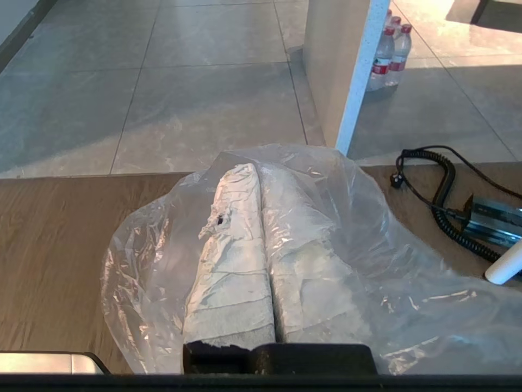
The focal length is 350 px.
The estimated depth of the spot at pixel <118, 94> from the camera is 127 centimeters.
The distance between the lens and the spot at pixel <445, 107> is 127 centimeters.
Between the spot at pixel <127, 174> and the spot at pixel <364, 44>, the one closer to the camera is the spot at pixel <364, 44>.
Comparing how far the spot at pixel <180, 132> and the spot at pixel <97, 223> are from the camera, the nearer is the spot at pixel <97, 223>.
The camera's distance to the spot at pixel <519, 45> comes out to 158 centimeters.
